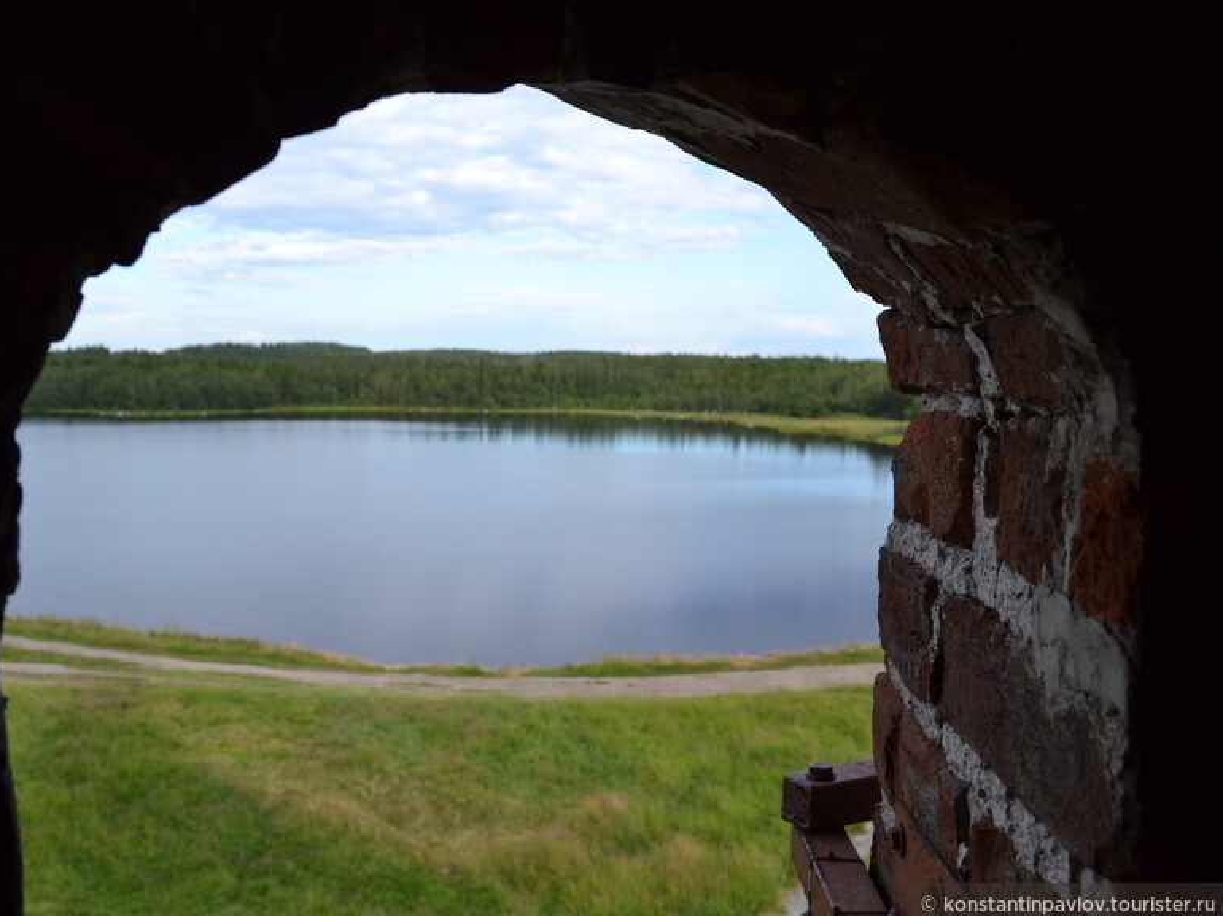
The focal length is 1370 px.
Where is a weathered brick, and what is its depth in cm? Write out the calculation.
Location: (1026, 733)
Edges: (943, 606), (1122, 867)
Size in pixels = sqrt((1122 - 943)^2 + (867 - 606)^2) = 316 px
Actual size ≈ 20.0 cm
Distance from the camera = focal length * actual size / size in pixels = 1370 * 20.0 / 316 = 86.7 cm
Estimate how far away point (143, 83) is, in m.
0.846
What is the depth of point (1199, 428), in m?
0.850
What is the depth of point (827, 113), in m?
0.856
